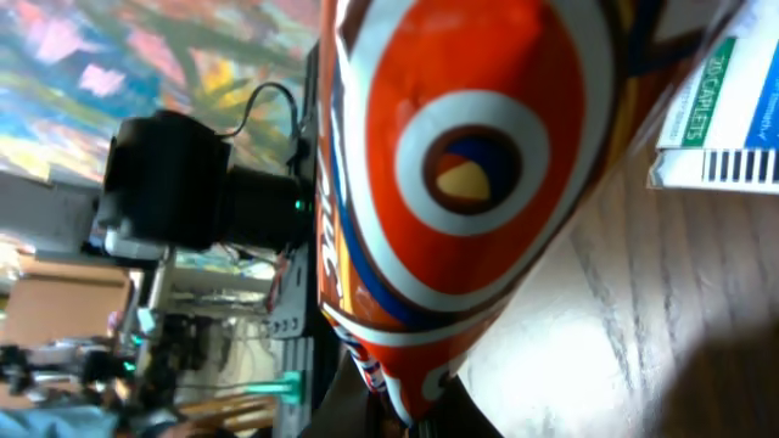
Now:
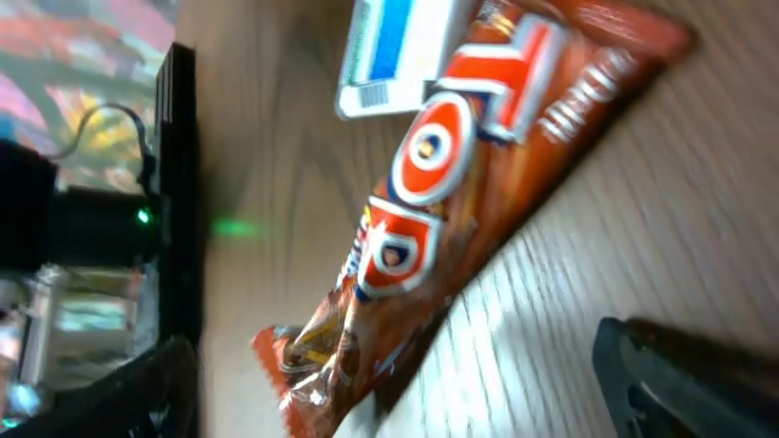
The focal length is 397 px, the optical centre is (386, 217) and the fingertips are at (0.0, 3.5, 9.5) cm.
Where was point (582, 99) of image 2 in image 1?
out of view
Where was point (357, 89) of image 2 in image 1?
[702, 153]
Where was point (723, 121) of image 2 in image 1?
out of view
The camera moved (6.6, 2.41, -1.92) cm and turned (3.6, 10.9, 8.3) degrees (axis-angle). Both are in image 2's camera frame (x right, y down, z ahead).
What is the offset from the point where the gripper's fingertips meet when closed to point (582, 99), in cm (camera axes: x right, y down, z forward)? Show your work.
Same point in image 1: out of view, so can't triangulate
Depth ≈ 9.7 cm
Right of the camera = (x - centre x) * depth / focal length = (582 - 386) * 9.7 / 397 = 4.8 cm
Down from the camera = (y - centre y) * depth / focal length = (99 - 217) * 9.7 / 397 = -2.9 cm
From the fingertips = (right, down, depth) - fingertips = (4.8, -2.9, 9.7) - (0.0, 3.5, 9.5) = (4.8, -6.4, 0.2) cm
If I closed now, would that point be between the fingertips? no
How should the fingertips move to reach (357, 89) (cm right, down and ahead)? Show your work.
Same point in image 1: (702, 153)
Lens distortion: small
Corrected for the turn = (702, 153) rotated by (-3.6, -10.9, -8.3) degrees = (583, 150)
Shift in x = 583 - 357 = 226 px
Pixels from centre = 583 - 386 = 197 px
Depth = (focal length * move right - pixels from centre * move ahead) / shift = (397 * 6.6 - 197 * (-1.92)) / 226 = (2620.2 - (-378.24)) / 226 = 2998.44 / 226 = 13.3 cm
Right of the camera = (x - centre x) * depth / focal length = (357 - 386) * 13.3 / 397 = -1.0 cm
Down from the camera = (y - centre y) * depth / focal length = (89 - 217) * 13.3 / 397 = -4.3 cm
From the fingertips = (right, down, depth) - fingertips = (-1.0, -4.3, 13.3) - (0.0, 3.5, 9.5) = (-1.0, -7.8, 3.8) cm
If I closed now, would that point be between the fingertips? no
